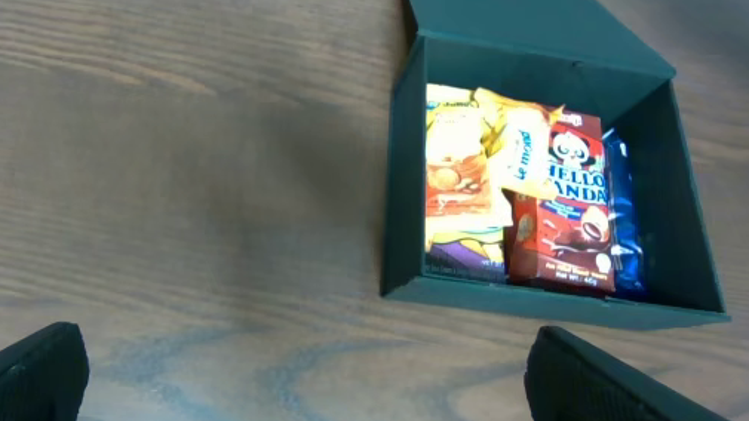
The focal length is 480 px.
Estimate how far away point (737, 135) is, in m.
0.446
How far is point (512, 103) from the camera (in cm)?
34.8
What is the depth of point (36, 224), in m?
0.348
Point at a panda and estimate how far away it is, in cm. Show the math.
Position in the image: (568, 144)
Endpoints: (550, 142), (594, 161)
Apparent size = sqrt((594 - 550)^2 + (161 - 142)^2) = 48 px
True size ≈ 3.6 cm
Distance = focal length * true size / apparent size = 480 * 3.6 / 48 = 36.0 cm
